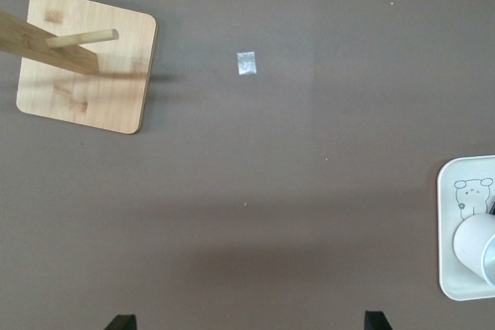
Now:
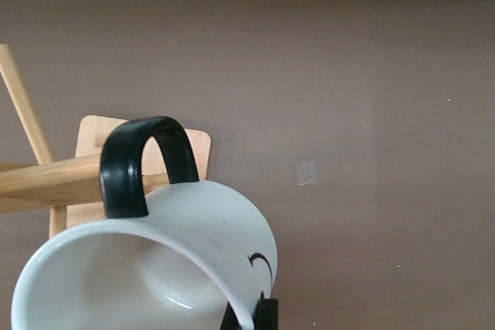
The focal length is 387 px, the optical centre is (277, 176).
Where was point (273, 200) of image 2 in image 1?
[214, 87]
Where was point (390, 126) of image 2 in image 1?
[331, 24]
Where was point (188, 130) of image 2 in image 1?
[134, 12]
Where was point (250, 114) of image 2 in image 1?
[196, 2]
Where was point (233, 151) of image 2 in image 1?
[177, 37]
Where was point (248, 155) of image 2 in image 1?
[192, 42]
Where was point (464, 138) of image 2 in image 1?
[403, 42]
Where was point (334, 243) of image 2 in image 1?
[268, 132]
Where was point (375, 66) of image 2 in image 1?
out of view
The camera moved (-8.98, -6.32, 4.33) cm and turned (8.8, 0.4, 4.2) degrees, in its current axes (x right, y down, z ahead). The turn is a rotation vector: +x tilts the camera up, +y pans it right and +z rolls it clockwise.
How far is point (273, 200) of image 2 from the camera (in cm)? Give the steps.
In image 1: (214, 87)
Lens distortion: small
With the camera's turn undone = (214, 87) rotated by (-8.8, -0.4, -4.2) degrees = (209, 153)
Disparity in x = 209 − 273 = -64 px
Pixels from centre = 209 − 277 = -68 px
Depth = (focal length × move right − pixels from centre × move ahead) ÷ disparity = (387 × (-8.98) − (-68) × 4.33) ÷ (-64) = (-3475.26 − (-294.44)) ÷ (-64) = -3180.82 ÷ (-64) = 49.7 cm
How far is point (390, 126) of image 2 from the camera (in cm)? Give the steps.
In image 1: (331, 24)
Lens distortion: small
With the camera's turn undone = (331, 24) rotated by (-8.8, -0.4, -4.2) degrees = (317, 86)
Disparity in x = 317 − 390 = -73 px
Pixels from centre = 317 − 277 = 40 px
Depth = (focal length × move right − pixels from centre × move ahead) ÷ disparity = (387 × (-8.98) − 40 × 4.33) ÷ (-73) = (-3475.26 − 173.2) ÷ (-73) = -3648.46 ÷ (-73) = 50.0 cm
